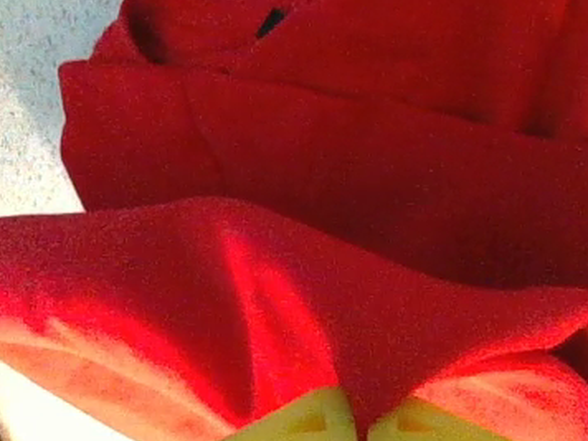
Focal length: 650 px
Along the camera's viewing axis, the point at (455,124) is 8 inches out.
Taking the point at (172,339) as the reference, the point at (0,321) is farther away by 1 inch.
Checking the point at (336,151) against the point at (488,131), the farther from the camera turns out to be the point at (336,151).
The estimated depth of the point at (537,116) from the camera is 7 inches.
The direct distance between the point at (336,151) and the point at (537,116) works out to 3 inches.
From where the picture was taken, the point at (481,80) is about 7 inches away.
